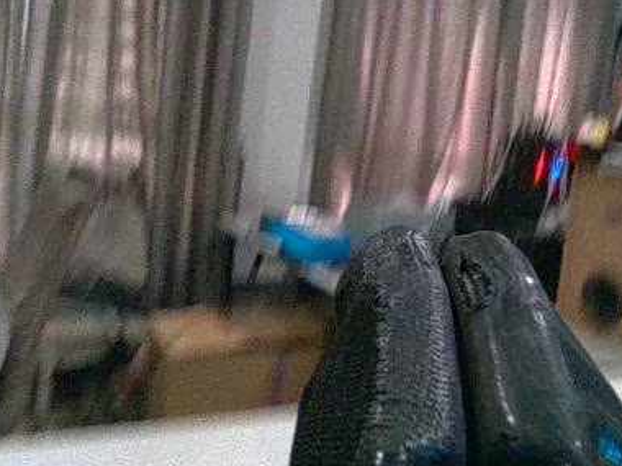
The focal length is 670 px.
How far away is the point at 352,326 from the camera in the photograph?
0.068m

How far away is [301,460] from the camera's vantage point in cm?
6.3

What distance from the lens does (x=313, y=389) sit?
6.7 cm

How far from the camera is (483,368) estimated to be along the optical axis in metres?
0.066

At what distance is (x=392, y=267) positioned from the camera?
76mm

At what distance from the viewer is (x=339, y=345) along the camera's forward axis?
67mm

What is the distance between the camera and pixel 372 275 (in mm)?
75

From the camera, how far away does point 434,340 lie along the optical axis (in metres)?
0.066
